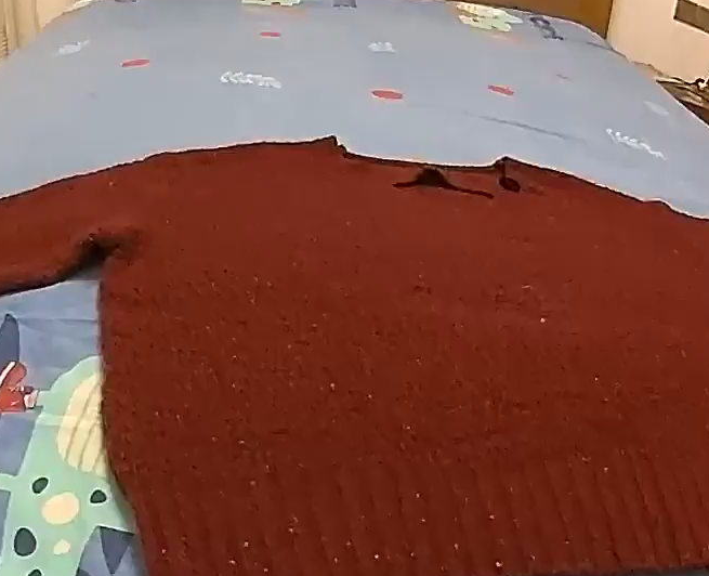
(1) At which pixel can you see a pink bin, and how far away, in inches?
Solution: No pink bin in this image.
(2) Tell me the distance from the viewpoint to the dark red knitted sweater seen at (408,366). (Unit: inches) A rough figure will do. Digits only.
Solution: 14
